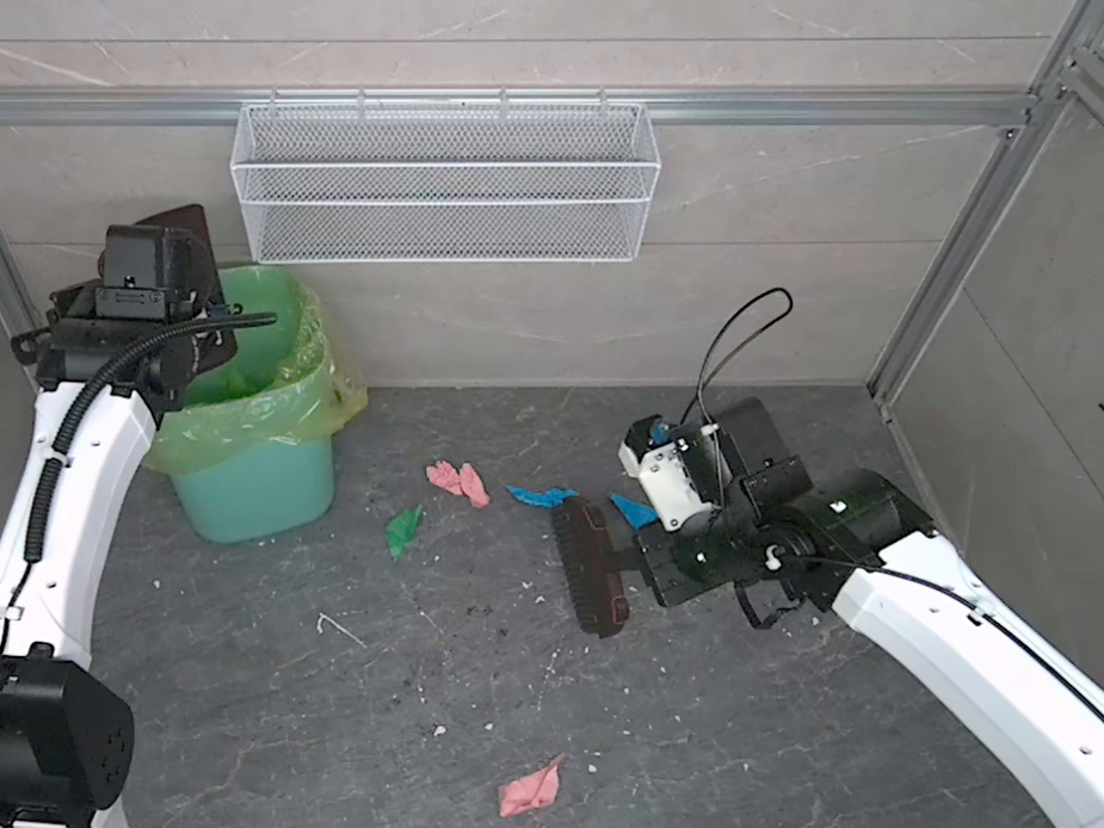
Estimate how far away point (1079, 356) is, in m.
0.923
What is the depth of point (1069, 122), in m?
0.926
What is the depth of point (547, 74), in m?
0.923
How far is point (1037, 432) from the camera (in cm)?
98.0
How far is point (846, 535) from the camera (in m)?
0.519
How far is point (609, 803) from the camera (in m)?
0.867
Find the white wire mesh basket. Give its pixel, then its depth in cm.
(307, 197), 95.5 cm
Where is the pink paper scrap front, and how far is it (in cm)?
(537, 788), 87.5 cm
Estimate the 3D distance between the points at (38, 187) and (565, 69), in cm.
61.9
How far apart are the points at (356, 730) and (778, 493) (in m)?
0.527
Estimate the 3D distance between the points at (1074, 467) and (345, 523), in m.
0.816
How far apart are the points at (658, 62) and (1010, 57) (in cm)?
37.2
